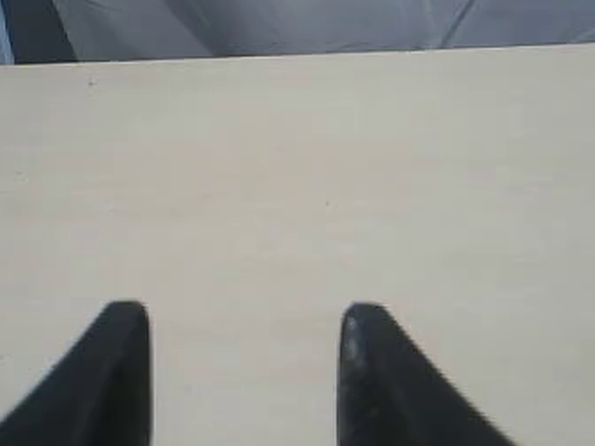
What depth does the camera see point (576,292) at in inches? 16.8 in.
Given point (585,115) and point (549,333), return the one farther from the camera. Point (585,115).
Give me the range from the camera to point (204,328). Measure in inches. 16.2 in.
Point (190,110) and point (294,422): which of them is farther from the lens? Point (190,110).
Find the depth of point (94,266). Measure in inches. 17.9 in.
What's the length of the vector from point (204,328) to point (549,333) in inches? 6.1 in.
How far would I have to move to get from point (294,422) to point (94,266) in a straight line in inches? 5.9 in.
